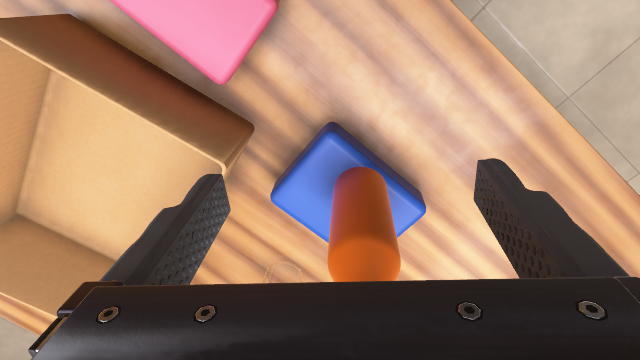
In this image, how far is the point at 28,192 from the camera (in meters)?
0.55

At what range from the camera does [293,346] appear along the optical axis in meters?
0.06

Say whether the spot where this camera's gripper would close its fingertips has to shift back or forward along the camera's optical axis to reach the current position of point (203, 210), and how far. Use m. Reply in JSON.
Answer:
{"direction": "back", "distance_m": 0.020}

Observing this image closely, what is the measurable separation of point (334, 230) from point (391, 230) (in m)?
0.05

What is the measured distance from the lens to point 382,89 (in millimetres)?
448

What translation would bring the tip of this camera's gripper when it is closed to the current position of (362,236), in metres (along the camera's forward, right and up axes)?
(0.146, 0.024, -0.045)

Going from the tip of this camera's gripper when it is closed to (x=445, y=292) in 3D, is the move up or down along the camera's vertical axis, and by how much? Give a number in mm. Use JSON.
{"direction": "down", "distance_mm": 19}

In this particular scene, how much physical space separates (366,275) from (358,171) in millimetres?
159

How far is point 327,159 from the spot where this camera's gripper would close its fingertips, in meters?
0.27

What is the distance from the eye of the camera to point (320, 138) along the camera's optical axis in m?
0.43

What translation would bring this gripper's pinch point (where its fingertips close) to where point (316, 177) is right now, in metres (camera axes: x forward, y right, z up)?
(0.284, -0.016, 0.006)

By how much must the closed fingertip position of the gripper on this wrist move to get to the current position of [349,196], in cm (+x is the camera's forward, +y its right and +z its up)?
(21.1, 1.9, -1.4)

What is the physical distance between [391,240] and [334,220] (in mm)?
64

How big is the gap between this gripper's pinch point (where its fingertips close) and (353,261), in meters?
0.15

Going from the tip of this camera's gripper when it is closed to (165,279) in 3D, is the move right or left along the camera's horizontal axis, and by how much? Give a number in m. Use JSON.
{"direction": "left", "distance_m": 0.060}

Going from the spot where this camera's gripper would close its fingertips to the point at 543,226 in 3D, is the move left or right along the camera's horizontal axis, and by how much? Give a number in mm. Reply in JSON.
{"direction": "right", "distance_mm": 54}

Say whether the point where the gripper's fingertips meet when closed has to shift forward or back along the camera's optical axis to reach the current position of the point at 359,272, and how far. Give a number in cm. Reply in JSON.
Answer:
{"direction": "forward", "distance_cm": 12.5}

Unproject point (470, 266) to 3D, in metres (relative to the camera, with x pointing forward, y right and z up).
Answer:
(0.560, 0.232, -0.134)

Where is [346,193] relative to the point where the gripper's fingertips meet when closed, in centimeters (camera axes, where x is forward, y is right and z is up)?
(22.0, 1.6, -1.1)

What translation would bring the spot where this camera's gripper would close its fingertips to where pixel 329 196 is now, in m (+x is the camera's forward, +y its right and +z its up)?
(0.295, 0.000, -0.018)
